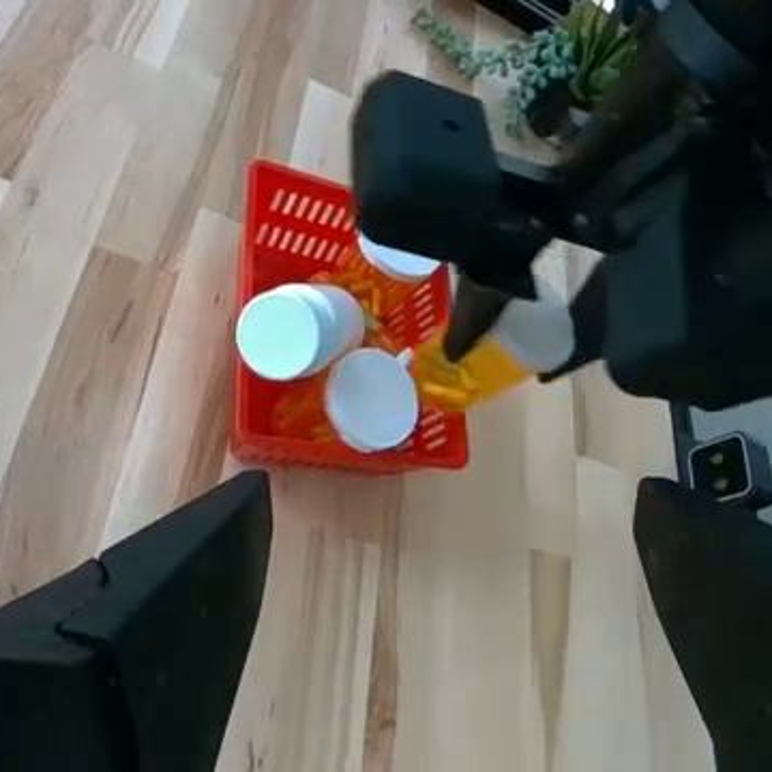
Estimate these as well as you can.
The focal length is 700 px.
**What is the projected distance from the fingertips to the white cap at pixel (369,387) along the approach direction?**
7.6 inches.

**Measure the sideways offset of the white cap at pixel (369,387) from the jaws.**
Left: 1.0 inches.

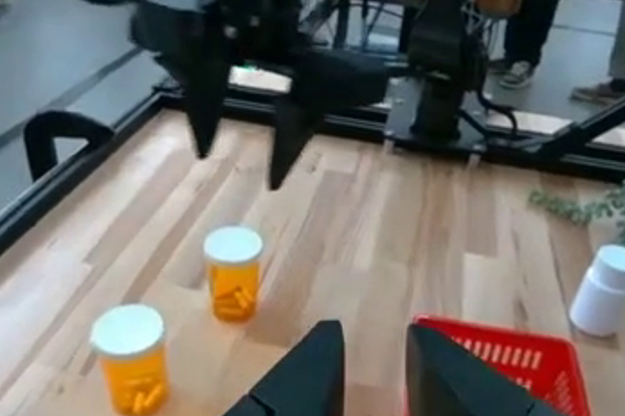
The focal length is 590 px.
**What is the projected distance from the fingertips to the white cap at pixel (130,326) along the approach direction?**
9.2 inches.

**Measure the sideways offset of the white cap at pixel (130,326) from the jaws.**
Left: 5.4 inches.

